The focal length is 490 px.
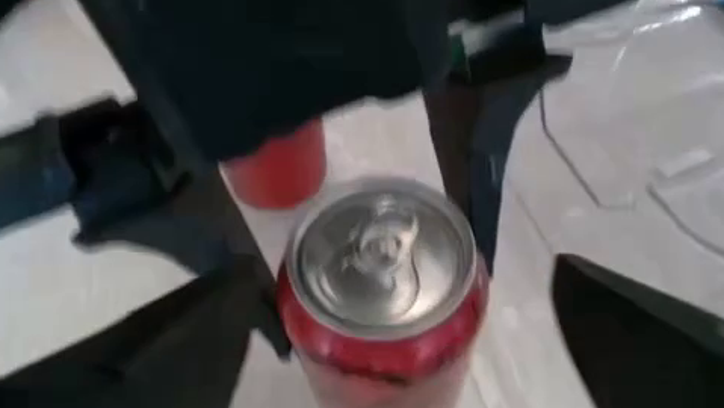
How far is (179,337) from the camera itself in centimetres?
6.9

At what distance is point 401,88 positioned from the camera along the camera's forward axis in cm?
8.8

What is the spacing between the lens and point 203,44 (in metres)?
0.080

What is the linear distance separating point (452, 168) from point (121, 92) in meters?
0.309

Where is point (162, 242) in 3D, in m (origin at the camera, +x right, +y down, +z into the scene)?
(-0.058, 0.011, 0.143)

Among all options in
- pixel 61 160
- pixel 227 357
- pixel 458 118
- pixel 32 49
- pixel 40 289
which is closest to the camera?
pixel 227 357

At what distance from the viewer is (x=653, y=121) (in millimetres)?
360

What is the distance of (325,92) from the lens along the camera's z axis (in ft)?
0.279

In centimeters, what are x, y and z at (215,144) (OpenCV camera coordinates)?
(-2.7, -1.1, 9.1)

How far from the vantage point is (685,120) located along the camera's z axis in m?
0.360

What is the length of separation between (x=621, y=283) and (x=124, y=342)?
8.3 cm

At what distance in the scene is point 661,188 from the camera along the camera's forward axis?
32.5 cm

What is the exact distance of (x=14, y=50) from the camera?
0.414m

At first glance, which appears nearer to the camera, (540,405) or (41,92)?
(540,405)

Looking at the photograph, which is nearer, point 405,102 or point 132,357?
point 132,357

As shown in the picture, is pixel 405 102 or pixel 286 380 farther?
pixel 405 102

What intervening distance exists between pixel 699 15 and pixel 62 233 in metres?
0.541

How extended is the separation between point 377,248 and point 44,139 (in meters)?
0.093

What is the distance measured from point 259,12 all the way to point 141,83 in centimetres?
2.5

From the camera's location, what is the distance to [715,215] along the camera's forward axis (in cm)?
31.3

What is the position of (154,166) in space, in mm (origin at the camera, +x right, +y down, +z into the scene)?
(-56, -10, 132)

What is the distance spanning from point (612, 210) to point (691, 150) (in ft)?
0.289

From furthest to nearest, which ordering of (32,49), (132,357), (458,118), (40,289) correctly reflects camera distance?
(32,49) > (40,289) > (458,118) > (132,357)
